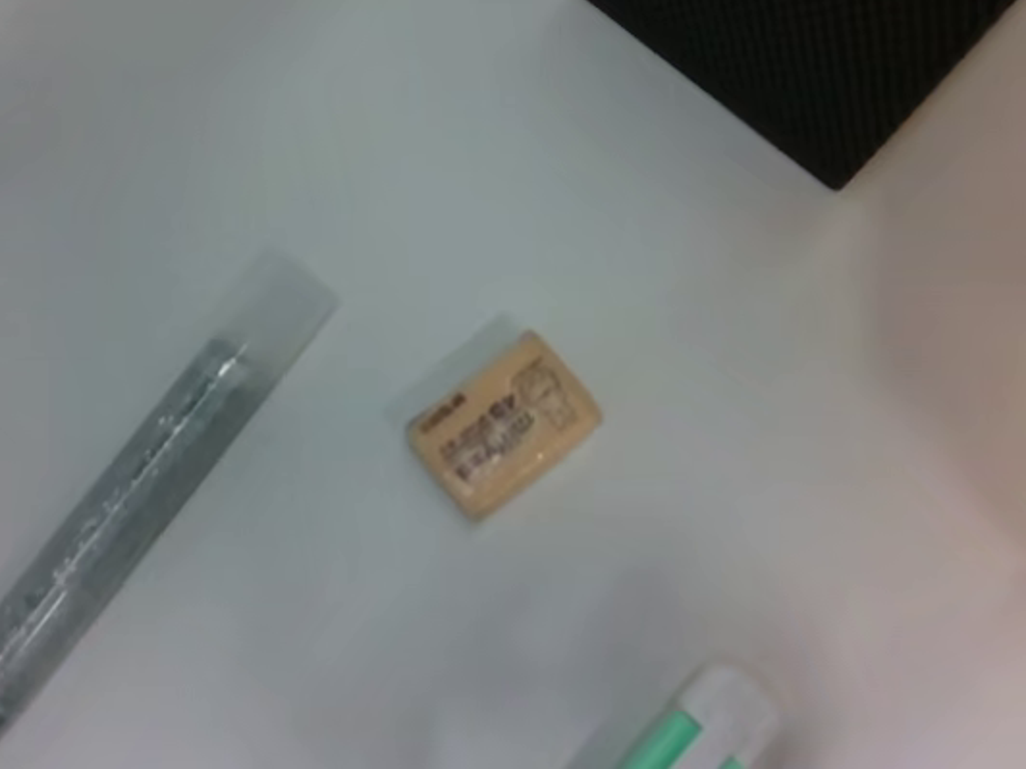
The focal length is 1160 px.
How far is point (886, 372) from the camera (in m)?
0.228
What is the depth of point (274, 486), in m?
0.224
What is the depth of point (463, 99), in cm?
24.6
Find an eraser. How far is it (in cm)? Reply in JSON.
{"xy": [508, 424], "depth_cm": 21.8}
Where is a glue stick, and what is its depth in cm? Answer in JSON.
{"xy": [724, 725], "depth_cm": 20.8}
